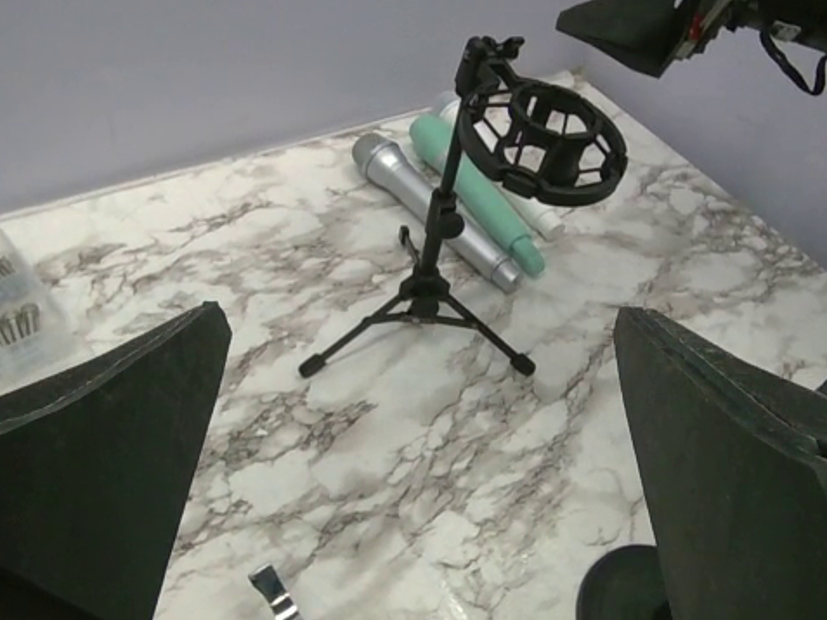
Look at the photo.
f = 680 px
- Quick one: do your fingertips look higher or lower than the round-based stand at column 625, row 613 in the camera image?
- In the camera image, the fingertips appear higher than the round-based stand at column 625, row 613.
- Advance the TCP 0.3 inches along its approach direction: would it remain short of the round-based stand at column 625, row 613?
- yes
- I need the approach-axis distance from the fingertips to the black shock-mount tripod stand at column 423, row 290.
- That'd be 24.8 centimetres.
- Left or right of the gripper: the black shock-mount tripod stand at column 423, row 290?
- Left, judging by the image.
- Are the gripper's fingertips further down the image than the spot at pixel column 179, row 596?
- No.
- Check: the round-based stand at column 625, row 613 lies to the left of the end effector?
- no
